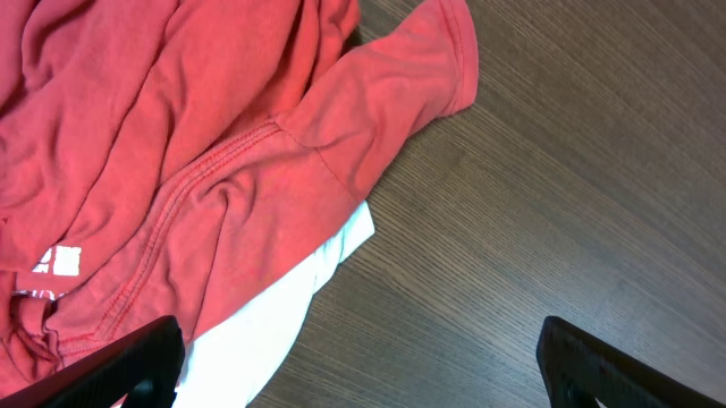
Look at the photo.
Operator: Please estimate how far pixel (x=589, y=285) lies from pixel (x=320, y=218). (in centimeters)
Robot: 21.1
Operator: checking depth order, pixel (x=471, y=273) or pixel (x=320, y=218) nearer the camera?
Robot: pixel (x=320, y=218)
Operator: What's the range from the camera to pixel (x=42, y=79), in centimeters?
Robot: 16.9
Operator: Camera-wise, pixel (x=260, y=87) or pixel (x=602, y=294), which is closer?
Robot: pixel (x=260, y=87)
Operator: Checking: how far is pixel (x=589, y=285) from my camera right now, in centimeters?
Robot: 27.3
